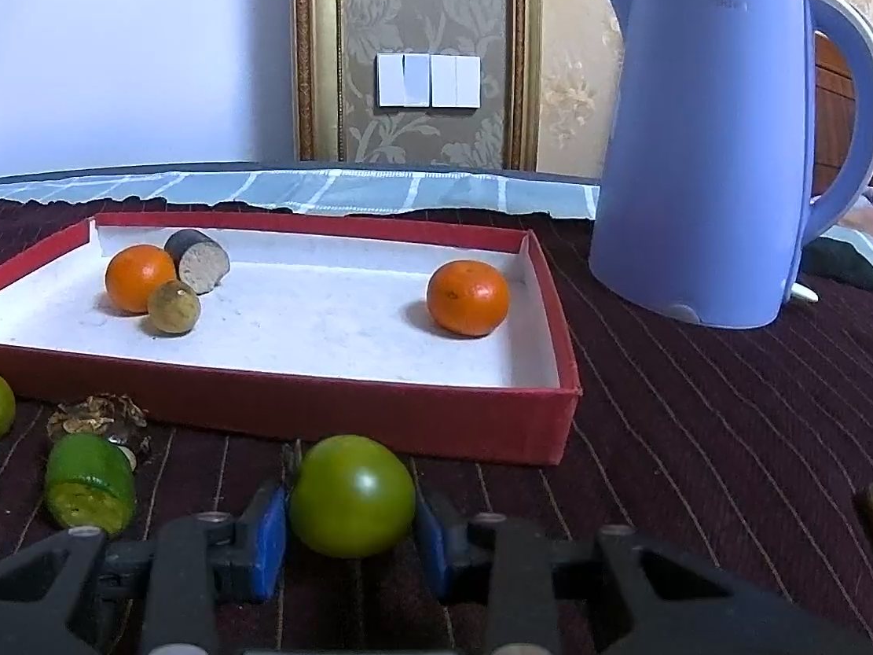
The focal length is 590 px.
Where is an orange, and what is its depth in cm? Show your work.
Location: (467, 295)
Edge pixels: (426, 295), (508, 301)
Size in the image = √((508 - 426)² + (301 - 295)²) = 82 px
Physical size ≈ 4.2 cm
Depth = focal length × physical size / size in the image = 590 × 4.2 / 82 = 30.2 cm
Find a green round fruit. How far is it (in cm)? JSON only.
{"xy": [353, 497], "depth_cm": 12.9}
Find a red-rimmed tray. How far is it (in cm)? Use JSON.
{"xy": [318, 337], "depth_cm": 30.1}
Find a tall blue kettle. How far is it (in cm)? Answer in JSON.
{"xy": [706, 217], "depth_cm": 29.7}
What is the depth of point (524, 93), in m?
0.911
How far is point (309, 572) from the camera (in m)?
0.174
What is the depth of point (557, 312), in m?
0.255
